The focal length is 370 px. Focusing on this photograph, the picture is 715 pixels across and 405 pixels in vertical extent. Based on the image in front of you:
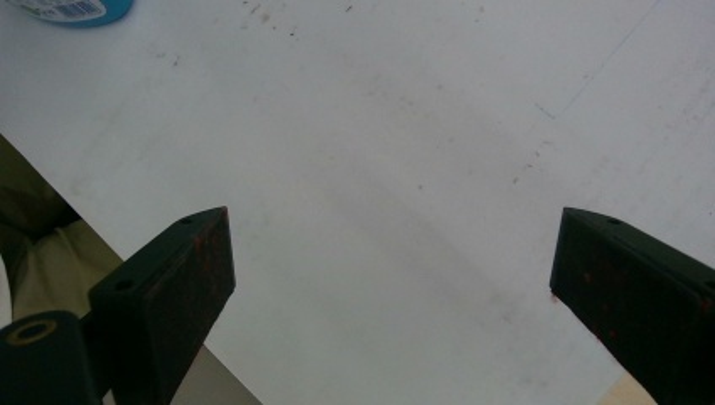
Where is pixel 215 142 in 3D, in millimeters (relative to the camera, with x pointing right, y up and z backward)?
(-83, 35, -215)

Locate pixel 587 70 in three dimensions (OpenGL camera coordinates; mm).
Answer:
(126, 72, -199)

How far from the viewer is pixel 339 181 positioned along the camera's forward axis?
0.205m

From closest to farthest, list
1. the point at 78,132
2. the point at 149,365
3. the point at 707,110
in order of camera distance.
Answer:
1. the point at 149,365
2. the point at 707,110
3. the point at 78,132

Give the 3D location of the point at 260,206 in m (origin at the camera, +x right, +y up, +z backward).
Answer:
(-0.054, -0.003, -0.208)

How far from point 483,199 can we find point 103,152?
225mm

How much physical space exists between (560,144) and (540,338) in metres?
0.102

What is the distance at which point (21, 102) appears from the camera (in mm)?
231

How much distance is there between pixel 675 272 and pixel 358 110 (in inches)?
6.64

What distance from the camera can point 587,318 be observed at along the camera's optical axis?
8.3cm

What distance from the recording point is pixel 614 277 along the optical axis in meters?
0.074

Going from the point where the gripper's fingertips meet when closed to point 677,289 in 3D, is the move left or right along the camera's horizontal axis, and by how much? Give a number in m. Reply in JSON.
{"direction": "right", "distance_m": 0.044}

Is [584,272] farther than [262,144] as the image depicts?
No

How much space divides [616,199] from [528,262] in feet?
0.184

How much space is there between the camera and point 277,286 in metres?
0.202

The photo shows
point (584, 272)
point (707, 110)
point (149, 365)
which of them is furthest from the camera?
point (707, 110)

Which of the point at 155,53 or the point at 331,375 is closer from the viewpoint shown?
the point at 331,375

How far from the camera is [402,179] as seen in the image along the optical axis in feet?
0.662

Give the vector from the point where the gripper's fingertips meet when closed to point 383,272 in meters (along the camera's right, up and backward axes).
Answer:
(0.006, -0.031, -0.085)

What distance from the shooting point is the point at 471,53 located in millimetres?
206

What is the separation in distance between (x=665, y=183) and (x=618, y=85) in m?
0.057

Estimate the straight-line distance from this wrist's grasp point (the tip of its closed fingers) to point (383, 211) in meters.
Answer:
0.089

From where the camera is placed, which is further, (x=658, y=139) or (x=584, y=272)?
(x=658, y=139)

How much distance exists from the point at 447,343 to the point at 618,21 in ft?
0.650

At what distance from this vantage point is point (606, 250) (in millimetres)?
76

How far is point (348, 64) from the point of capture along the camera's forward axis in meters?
0.212

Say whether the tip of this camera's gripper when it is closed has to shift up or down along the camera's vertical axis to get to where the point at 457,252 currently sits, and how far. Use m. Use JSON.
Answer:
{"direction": "down", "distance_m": 0.020}
